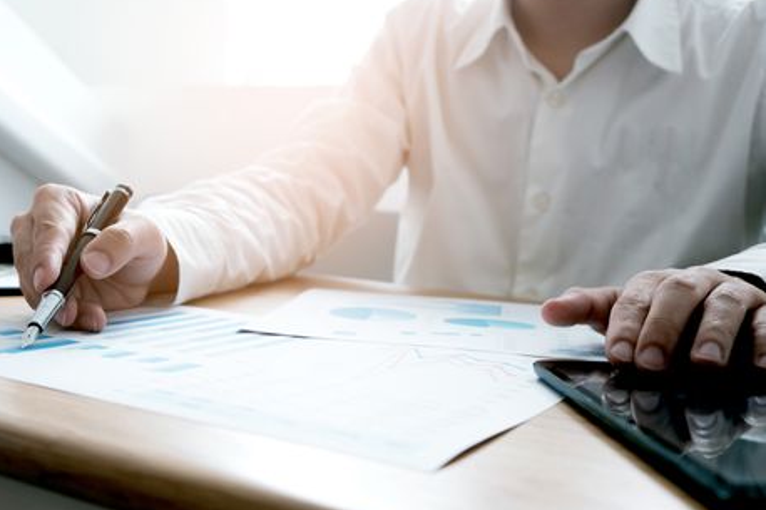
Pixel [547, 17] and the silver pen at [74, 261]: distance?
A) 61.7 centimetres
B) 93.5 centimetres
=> A
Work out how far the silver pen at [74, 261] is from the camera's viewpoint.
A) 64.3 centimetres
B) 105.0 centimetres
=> A
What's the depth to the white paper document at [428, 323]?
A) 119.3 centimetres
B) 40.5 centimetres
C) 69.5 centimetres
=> C
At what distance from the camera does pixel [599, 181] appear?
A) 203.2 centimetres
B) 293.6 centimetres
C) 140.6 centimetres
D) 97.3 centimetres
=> D
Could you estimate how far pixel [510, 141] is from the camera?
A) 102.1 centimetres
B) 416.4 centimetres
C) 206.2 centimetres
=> A
